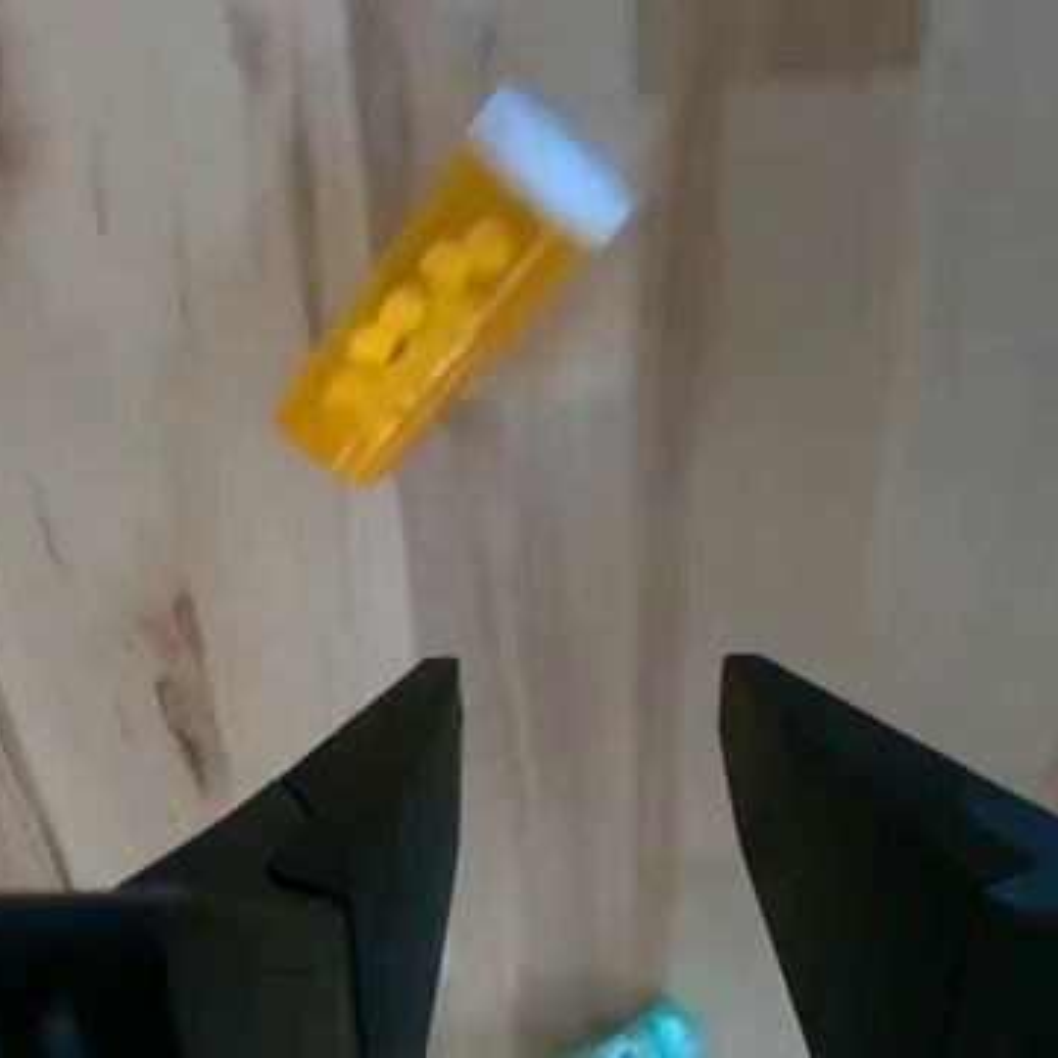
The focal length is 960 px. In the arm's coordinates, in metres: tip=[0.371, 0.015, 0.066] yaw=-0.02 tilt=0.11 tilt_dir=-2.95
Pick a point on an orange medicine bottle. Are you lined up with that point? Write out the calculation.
Orange medicine bottle: at (533, 204)
Going straight down, the gripper lands at: (616, 485)
Gap right in the image ~ -0.014 m
Gap up in the image ~ 0.051 m
Image right, in the arm's axes = (cos(yaw), sin(yaw)) = (cos(-0.02), sin(-0.02)) = (1.000, -0.020)
Image up, in the arm's axes = (-sin(yaw), cos(yaw)) = (0.020, 1.000)
Move = gap right * image right + gap up * image up = -0.014 * (1.000, -0.020) + 0.051 * (0.020, 1.000) = (-0.013, 0.051) m
New position = tip + move = (0.371, 0.015) + (-0.013, 0.051) = (0.358, 0.066) m
Length of the move = sqrt((-0.013)**2 + 0.051**2) = 0.053 m
Lined up (within 0.02 m)? 0.053 >= 0.02, so no
